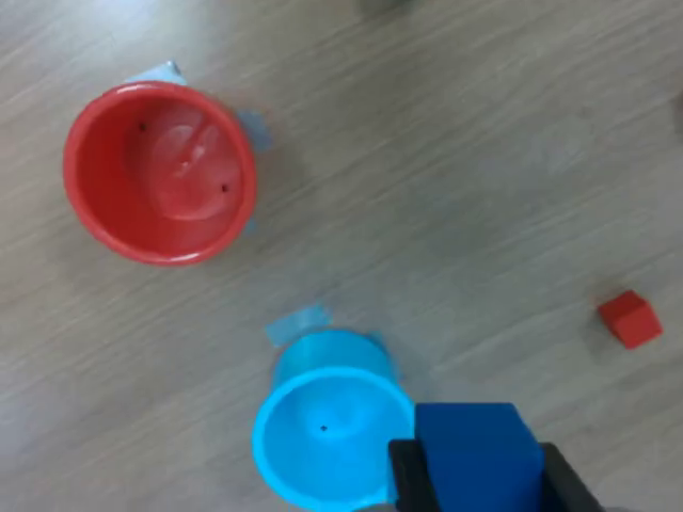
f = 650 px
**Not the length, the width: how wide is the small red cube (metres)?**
0.029 m.

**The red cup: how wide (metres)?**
0.095 m.

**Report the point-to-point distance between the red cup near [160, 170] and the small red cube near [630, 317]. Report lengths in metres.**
0.309 m.

